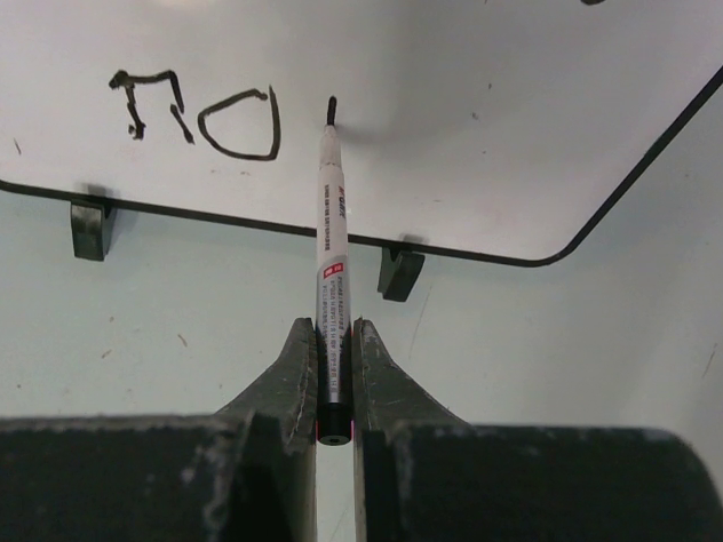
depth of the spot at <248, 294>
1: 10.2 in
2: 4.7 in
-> 1
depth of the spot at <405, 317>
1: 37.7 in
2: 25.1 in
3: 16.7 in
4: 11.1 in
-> 4
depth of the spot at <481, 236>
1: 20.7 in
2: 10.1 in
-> 2
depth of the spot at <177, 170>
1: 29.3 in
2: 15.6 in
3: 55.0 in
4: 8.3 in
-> 4
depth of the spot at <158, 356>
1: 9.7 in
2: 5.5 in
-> 1
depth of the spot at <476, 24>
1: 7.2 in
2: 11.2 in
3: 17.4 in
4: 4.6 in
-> 1
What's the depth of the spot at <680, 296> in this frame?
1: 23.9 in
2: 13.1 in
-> 2
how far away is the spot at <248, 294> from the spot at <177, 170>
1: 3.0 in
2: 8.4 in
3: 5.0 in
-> 1
